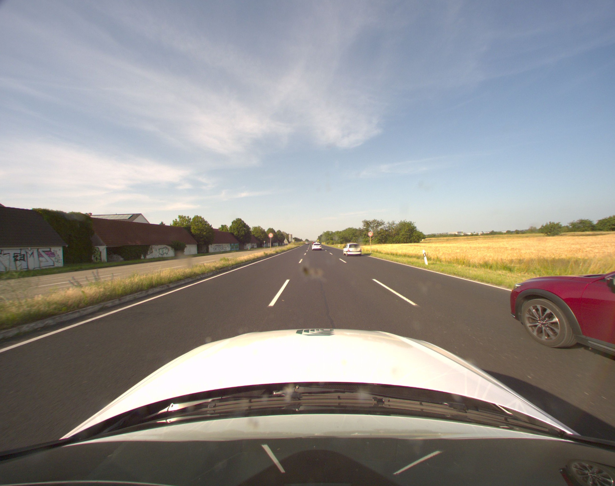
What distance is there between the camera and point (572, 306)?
3.21 m

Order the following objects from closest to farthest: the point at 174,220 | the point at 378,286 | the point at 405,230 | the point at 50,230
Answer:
the point at 378,286, the point at 50,230, the point at 174,220, the point at 405,230

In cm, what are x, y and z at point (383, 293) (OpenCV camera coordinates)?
(212, 151, 679)

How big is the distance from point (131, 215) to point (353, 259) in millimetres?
67995

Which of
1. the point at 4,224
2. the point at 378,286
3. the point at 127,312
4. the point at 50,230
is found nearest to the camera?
the point at 127,312

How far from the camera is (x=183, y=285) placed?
8.57 metres

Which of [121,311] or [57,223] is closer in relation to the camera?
[121,311]

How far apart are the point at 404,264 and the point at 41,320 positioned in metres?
15.7

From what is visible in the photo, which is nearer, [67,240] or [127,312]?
[127,312]

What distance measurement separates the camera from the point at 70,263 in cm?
2887

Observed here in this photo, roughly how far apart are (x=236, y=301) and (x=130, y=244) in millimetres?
39363

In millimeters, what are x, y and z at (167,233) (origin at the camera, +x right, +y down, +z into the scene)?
(-29695, -1680, 47447)

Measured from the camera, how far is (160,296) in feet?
22.2

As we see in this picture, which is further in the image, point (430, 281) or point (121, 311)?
point (430, 281)

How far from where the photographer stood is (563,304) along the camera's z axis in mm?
3124

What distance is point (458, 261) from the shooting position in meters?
15.5

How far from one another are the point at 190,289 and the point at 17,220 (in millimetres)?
31158

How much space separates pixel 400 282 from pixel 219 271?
917cm

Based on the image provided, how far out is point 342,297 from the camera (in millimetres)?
6458

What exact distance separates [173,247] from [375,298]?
162 feet

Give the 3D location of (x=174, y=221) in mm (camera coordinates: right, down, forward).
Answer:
(-34011, -4834, 57080)

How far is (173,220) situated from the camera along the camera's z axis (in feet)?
189

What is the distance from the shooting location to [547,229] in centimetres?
7625
